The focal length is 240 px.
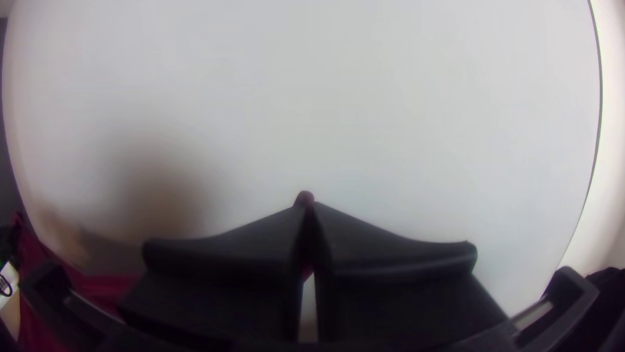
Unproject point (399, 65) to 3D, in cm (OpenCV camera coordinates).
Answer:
(9.0, -11.1, 21.2)

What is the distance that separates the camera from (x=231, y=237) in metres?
0.055

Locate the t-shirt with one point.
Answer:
[305,195]

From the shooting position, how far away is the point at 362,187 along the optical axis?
24.6 centimetres

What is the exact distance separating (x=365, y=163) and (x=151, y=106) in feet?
0.814

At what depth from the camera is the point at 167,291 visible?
0.121 ft

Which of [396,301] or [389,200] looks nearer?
[396,301]

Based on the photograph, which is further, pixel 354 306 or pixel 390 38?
pixel 390 38

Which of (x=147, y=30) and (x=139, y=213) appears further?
(x=139, y=213)

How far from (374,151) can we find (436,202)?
102 millimetres

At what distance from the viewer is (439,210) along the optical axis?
10.12 inches

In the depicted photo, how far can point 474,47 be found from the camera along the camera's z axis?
0.660ft

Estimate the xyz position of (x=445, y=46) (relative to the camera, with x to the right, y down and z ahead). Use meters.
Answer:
(0.151, -0.140, 0.205)

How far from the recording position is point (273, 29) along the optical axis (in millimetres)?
202

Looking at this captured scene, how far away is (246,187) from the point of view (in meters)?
0.243

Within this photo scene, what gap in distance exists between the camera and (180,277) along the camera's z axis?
0.040 meters

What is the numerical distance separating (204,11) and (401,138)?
0.257 meters

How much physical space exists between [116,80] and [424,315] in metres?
0.351
